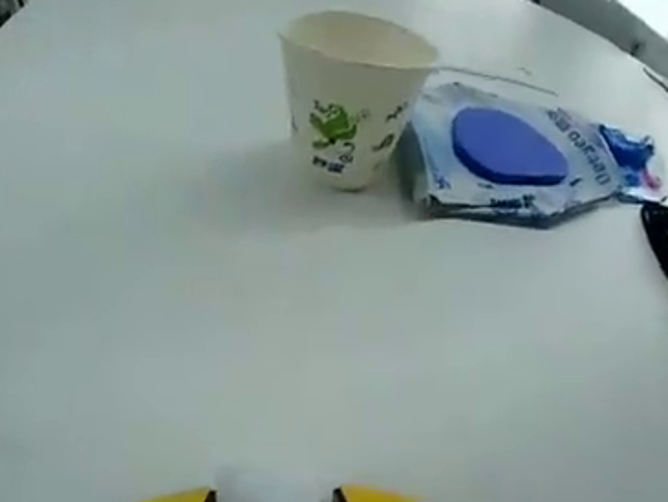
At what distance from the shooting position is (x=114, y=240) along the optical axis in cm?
17.4

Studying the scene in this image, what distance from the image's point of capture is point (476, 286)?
0.193 m

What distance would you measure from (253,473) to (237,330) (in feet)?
0.198

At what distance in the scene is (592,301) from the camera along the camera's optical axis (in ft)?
0.676

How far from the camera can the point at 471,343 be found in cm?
17.3

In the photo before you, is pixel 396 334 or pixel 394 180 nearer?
pixel 396 334

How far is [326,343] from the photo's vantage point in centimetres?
16.1

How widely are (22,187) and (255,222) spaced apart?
6.31 inches

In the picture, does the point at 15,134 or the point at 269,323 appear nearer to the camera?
the point at 269,323

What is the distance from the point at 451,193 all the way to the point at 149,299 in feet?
0.552

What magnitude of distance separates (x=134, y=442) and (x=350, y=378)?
0.304ft

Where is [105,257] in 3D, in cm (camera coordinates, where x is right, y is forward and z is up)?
(-11.2, 16.8, 0.0)

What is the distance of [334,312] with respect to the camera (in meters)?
0.170

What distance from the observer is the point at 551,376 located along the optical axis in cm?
17.1

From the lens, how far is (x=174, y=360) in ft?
0.477

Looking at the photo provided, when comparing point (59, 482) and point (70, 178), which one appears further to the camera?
point (70, 178)

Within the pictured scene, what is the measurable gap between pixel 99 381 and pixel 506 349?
18.9 centimetres

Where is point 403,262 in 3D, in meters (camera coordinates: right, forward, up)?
(0.035, 0.193, -0.005)

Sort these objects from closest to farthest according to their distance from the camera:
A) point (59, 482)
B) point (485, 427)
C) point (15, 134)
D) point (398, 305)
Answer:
point (59, 482) → point (485, 427) → point (398, 305) → point (15, 134)

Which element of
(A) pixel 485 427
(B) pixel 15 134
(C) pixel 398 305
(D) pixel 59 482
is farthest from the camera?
(B) pixel 15 134

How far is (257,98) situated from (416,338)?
0.643 feet

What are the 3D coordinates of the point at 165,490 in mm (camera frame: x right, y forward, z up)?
(-62, 114, -88)

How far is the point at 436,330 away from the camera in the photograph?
17.4 centimetres
